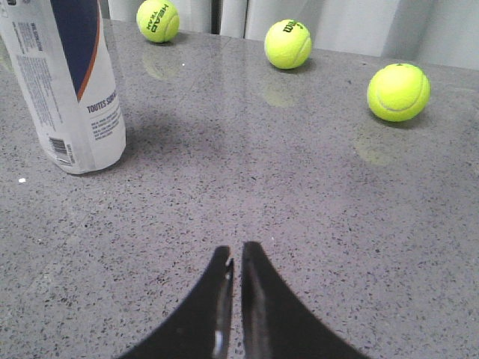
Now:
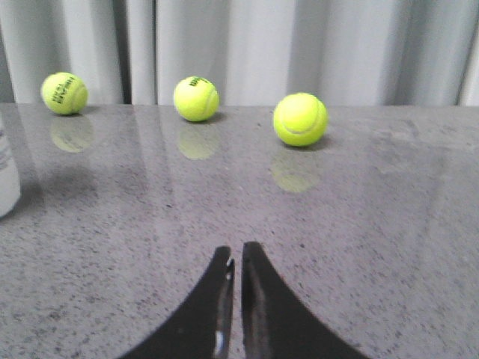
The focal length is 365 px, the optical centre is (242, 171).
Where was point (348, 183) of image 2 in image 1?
[435, 180]
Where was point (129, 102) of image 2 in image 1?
[217, 30]
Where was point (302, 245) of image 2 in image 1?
[377, 250]
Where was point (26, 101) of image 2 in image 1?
[120, 18]
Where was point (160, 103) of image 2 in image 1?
[248, 37]
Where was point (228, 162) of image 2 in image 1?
[313, 131]
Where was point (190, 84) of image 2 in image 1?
[284, 29]
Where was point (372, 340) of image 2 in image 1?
out of view
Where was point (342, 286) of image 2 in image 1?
[409, 305]
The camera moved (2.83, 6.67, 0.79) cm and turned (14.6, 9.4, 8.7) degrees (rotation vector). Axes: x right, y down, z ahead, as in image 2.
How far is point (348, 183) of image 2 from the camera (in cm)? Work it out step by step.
Same point in image 1: (435, 180)
Lens distortion: small
With the camera's turn undone = (435, 180) rotated by (-14.6, -9.4, -8.7) degrees = (374, 247)
Shift in y = 247 - 183 = 64 px
Pixels from centre = 247 - 171 = 76 px
Depth = (focal length * move down - pixels from centre * move ahead) / shift = (365 * 6.67 - 76 * 0.79) / 64 = (2434.55 - 60.04) / 64 = 2374.51 / 64 = 37.1 cm
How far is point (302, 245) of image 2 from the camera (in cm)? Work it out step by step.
Same point in image 1: (377, 250)
Lens distortion: small
With the camera's turn undone = (377, 250) rotated by (-14.6, -9.4, -8.7) degrees = (338, 330)
Shift in y = 330 - 245 = 85 px
Pixels from centre = 330 - 171 = 159 px
Depth = (focal length * move down - pixels from centre * move ahead) / shift = (365 * 6.67 - 159 * 0.79) / 85 = (2434.55 - 125.61) / 85 = 2308.94 / 85 = 27.2 cm
